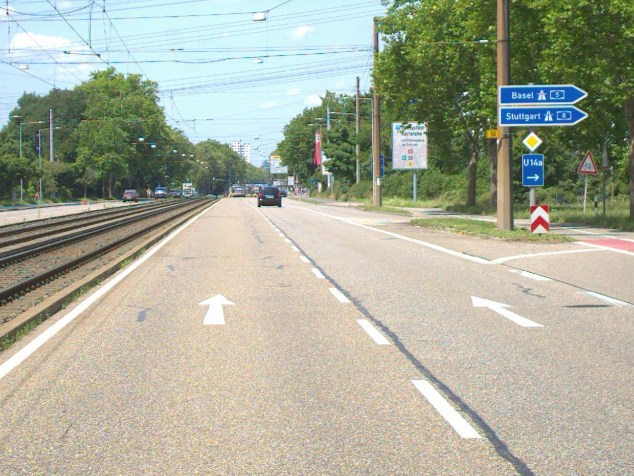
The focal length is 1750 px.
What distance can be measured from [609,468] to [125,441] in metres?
2.82

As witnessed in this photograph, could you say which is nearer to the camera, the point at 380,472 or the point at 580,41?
the point at 380,472

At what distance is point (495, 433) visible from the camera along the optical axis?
10854 millimetres

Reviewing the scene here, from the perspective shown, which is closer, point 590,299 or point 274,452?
point 274,452

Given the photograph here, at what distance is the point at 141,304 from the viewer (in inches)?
848

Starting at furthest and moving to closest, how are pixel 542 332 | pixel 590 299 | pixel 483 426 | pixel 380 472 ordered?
pixel 590 299 > pixel 542 332 > pixel 483 426 > pixel 380 472

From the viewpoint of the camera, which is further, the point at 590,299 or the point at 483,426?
the point at 590,299

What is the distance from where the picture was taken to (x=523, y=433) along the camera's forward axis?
1097cm

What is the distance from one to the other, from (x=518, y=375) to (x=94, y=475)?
5.87 m

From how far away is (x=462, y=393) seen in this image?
1284 cm

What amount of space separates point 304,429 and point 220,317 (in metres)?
8.94

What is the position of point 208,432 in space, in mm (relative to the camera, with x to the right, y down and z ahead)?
(-662, 1179, 10712)

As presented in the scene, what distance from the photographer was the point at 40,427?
10917 millimetres

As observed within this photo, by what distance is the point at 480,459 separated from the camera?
32.1 feet

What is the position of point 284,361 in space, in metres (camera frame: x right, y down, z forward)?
(-0.28, 1.05, 15.02)

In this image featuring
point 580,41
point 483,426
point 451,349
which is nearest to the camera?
point 483,426

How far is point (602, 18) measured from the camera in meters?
54.2

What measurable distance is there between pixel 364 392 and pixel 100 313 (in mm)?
7541

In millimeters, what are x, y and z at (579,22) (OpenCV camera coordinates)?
(7733, -6293, 51808)

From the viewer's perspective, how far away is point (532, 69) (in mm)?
56397

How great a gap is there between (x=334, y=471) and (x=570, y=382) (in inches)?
191

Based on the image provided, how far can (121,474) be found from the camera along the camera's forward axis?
9116 mm

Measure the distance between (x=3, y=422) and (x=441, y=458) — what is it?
290cm
